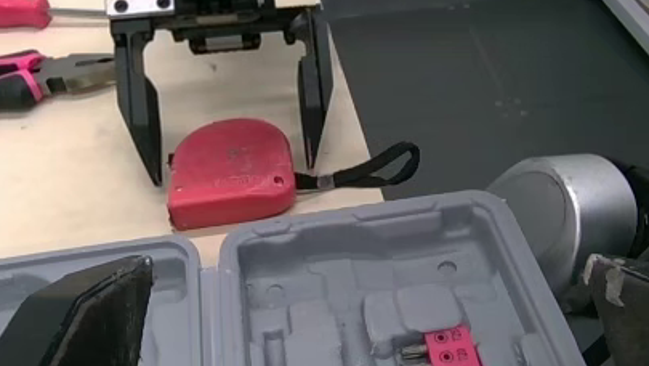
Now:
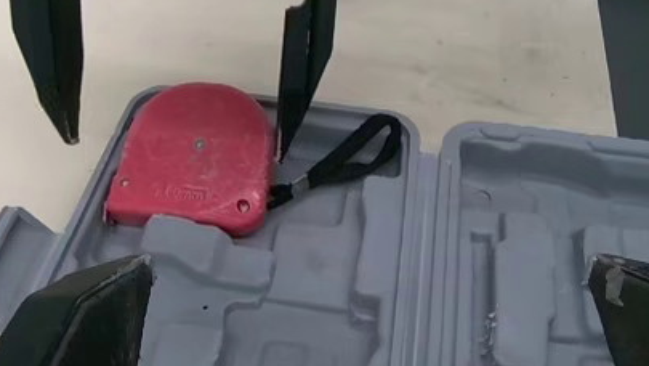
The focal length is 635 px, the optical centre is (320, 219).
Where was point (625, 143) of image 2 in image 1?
[386, 207]
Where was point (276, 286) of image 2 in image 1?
out of view
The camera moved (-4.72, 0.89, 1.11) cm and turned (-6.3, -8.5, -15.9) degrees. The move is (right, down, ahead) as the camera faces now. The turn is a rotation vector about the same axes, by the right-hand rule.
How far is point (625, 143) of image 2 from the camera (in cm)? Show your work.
In image 1: (386, 207)
Lens distortion: small
Corrected for the turn = (386, 207) rotated by (6.3, 8.5, 15.9) degrees = (494, 169)
Disparity in x = 494 − 625 = -131 px
Pixels from centre = 494 − 320 = 174 px
Depth = (focal length × move right − pixels from centre × move ahead) ÷ disparity = (635 × (-4.72) − 174 × 1.11) ÷ (-131) = (-2997.2 − 193.14) ÷ (-131) = -3190.34 ÷ (-131) = 24.4 cm
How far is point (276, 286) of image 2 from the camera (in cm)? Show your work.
In image 1: out of view, so can't triangulate
Depth by eye ≈ 21.9 cm
